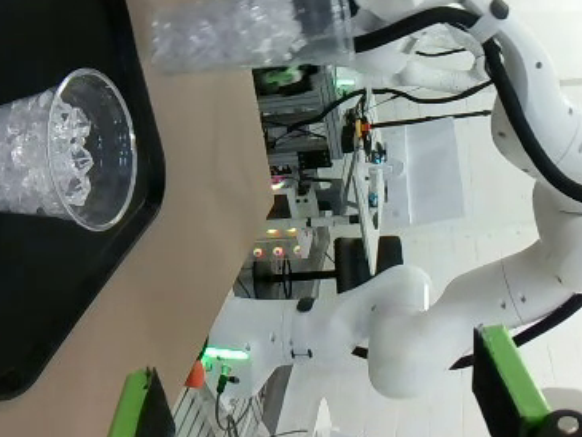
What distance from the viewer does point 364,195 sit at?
2.690 metres

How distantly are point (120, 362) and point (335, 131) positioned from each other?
2.094m

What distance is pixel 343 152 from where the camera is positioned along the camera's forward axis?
273.6cm

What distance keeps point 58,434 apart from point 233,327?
519 millimetres

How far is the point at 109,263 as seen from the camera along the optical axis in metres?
0.510

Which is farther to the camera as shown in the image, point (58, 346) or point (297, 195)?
point (297, 195)

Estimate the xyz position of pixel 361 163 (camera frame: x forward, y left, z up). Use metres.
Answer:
(2.728, -0.336, 0.264)

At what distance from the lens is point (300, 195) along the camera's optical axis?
2.954 metres

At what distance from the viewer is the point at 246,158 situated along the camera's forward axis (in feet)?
3.119

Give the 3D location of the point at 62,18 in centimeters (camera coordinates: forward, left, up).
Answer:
(43.9, 19.4, 16.7)

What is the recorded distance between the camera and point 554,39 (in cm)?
323.6

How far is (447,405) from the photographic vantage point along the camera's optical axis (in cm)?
271.1

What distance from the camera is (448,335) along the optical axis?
81.7 centimetres

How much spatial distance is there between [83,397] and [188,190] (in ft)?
1.015

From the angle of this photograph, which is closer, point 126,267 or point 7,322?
point 7,322

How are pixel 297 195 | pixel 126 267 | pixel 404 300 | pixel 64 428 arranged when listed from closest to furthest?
pixel 64 428
pixel 126 267
pixel 404 300
pixel 297 195

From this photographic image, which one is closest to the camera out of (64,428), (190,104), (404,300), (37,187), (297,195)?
(37,187)

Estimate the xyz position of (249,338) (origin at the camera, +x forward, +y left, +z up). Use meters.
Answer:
(0.941, 0.070, -0.201)

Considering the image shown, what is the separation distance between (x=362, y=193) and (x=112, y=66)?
7.331 ft

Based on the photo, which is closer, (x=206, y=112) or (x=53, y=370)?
(x=53, y=370)

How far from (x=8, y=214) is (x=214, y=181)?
42.6 cm

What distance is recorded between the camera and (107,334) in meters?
0.531

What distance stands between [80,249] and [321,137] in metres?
2.182
